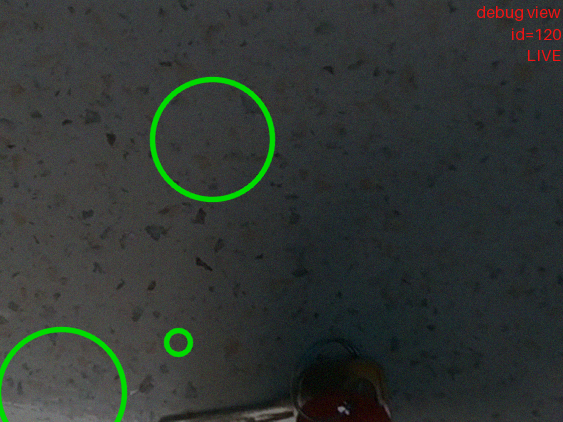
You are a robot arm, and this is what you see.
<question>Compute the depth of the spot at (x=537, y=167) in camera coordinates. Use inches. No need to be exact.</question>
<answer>4 inches</answer>
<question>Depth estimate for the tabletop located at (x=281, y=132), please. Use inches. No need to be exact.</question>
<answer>4 inches</answer>
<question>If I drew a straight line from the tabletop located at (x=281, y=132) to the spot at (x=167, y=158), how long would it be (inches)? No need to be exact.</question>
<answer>1 inch</answer>
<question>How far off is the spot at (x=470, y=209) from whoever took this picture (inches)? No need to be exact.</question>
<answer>4 inches</answer>
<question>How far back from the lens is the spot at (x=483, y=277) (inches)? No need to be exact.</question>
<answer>4 inches</answer>
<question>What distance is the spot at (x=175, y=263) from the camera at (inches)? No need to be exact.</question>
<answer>4 inches</answer>
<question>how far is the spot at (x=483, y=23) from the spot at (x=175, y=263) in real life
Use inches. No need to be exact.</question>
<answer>3 inches</answer>
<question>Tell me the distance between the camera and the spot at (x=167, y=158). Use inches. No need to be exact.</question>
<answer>4 inches</answer>
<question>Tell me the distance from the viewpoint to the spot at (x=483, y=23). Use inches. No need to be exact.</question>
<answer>4 inches</answer>
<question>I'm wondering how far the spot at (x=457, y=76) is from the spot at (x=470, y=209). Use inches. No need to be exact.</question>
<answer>1 inch</answer>
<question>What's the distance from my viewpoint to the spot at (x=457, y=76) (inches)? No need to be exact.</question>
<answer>4 inches</answer>
